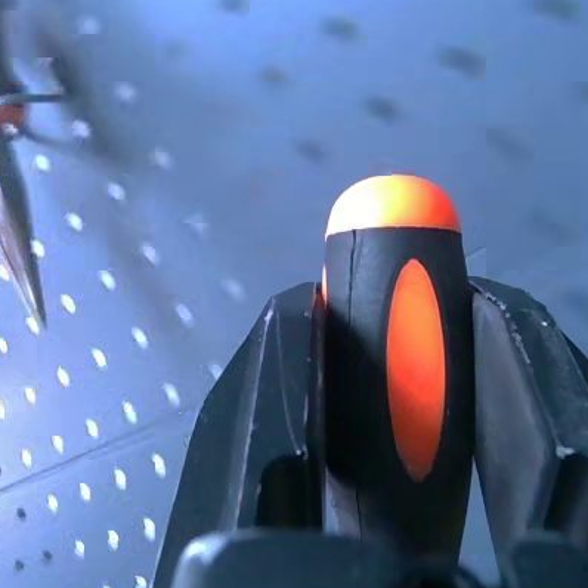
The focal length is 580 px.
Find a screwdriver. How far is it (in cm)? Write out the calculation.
Pixel: (393, 334)
Opposite edges: (394, 176), (404, 549)
Apparent span = √((404 − 394)² + (549 − 176)²) = 373 px
Real span ≈ 5.4 cm
Distance from the camera = focal length × real span / apparent span = 580 × 5.4 / 373 = 8.4 cm
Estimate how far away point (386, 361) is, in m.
0.081
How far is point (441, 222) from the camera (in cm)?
8.6
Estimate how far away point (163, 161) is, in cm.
17.9
